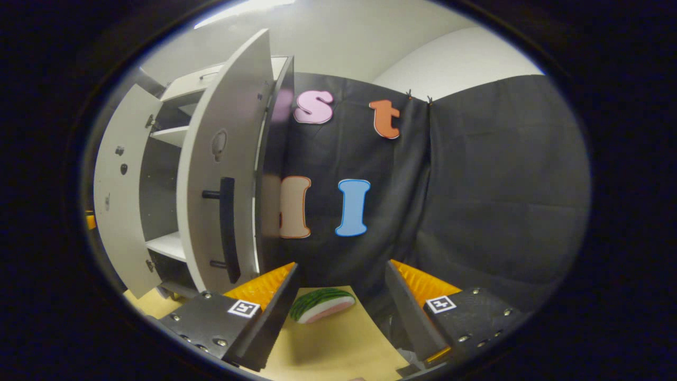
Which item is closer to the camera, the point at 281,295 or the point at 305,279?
the point at 281,295

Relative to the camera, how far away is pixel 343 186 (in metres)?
0.82

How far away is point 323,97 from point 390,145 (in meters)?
0.48

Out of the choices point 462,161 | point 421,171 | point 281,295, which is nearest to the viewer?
point 281,295

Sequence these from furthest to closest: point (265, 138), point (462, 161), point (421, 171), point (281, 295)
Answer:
point (421, 171), point (462, 161), point (265, 138), point (281, 295)

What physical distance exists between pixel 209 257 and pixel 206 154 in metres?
0.16

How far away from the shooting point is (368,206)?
867 millimetres

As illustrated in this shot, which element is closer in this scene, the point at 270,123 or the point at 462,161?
the point at 270,123

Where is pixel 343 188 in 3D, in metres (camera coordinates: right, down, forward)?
(0.021, -0.033, 0.820)

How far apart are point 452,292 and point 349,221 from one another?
2.544 feet

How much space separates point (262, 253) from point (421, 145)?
1.00m

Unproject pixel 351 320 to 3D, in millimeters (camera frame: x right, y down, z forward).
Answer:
(56, 630, 547)

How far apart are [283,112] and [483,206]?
3.116 ft

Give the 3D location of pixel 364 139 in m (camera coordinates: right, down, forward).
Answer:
(0.129, -0.322, 0.831)

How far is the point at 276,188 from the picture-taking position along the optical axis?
0.60 metres

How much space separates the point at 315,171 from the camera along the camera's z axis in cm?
77.9

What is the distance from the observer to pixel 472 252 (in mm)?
568

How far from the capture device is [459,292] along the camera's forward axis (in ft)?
0.21

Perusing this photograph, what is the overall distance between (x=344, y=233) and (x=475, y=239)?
2.186 feet

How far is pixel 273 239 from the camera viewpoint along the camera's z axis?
1.775 feet

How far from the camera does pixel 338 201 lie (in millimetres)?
820

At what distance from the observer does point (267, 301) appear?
7.6 centimetres

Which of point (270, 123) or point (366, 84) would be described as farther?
point (366, 84)
